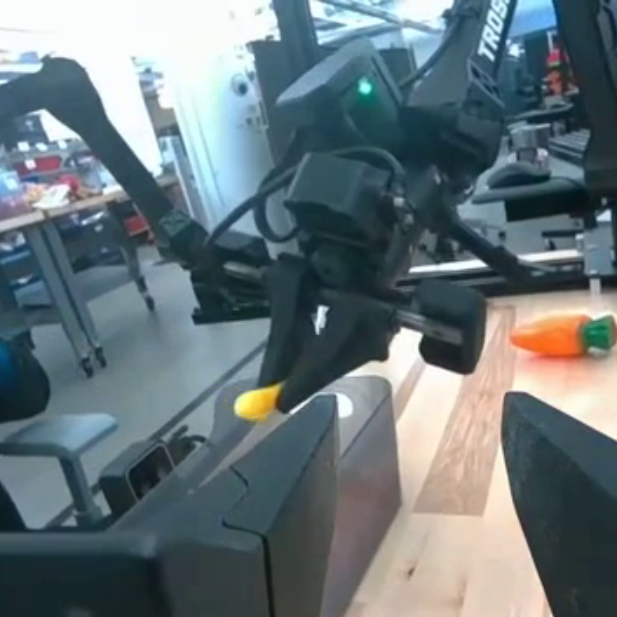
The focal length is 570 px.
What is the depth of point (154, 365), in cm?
332.5
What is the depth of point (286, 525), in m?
0.069
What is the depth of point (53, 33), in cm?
410.0
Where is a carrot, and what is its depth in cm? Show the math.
Location: (562, 332)
Edges: (563, 314), (563, 358)
Size in the image = 358 - 314 = 44 px
Actual size ≈ 3.9 cm
Depth = focal length * actual size / size in the image = 570 * 3.9 / 44 = 50.5 cm
